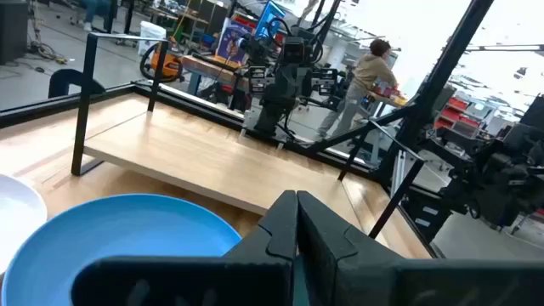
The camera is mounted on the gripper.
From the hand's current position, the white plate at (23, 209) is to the left.
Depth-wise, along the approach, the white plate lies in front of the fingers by 14.7 centimetres.
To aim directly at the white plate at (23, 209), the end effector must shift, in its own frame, down.
